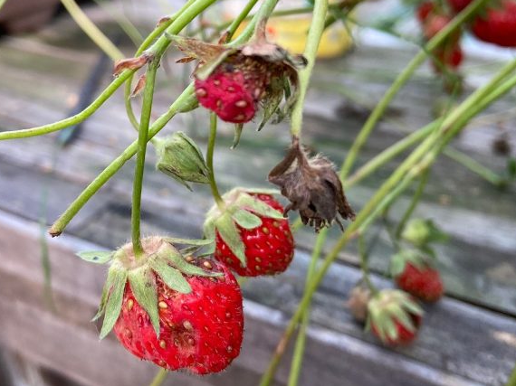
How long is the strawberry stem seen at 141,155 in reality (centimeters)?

2.9 cm

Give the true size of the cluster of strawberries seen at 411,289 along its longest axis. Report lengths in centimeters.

3.2 cm

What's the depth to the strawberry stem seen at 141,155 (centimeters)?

13.0 cm

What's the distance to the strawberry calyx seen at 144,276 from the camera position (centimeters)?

15.0 cm

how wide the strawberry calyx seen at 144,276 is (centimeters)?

2.1 cm

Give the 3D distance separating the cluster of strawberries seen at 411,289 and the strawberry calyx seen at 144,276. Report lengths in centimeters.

10.0 cm

